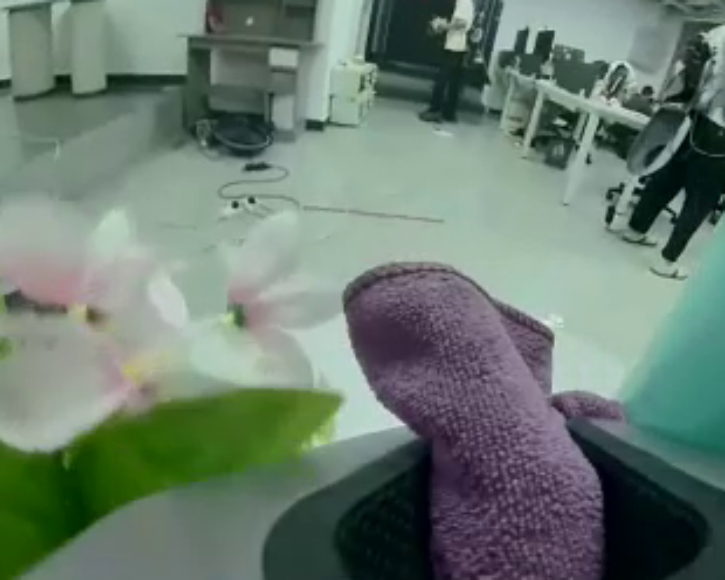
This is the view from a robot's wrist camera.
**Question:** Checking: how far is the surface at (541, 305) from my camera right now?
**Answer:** 1350 millimeters.

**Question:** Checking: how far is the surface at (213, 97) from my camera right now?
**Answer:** 2786 millimeters.

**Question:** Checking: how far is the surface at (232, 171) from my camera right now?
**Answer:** 2157 millimeters.

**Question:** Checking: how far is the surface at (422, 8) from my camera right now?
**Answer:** 4062 millimeters.

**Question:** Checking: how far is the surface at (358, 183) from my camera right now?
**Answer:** 2167 millimeters.

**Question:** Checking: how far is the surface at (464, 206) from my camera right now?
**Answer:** 2027 millimeters.

